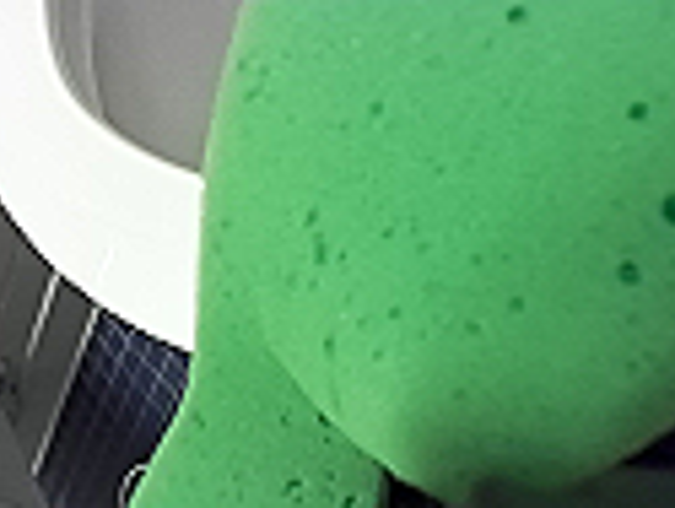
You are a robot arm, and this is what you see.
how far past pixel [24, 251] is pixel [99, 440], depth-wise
Around 17.8 cm

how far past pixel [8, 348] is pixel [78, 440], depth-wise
Around 13.5 cm

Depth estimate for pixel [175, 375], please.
Around 85.4 cm

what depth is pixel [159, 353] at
Around 87.8 cm

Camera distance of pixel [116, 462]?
Around 94.5 cm

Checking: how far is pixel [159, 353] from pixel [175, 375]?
Around 5.6 cm

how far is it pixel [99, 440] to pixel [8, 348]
Around 26.0 cm

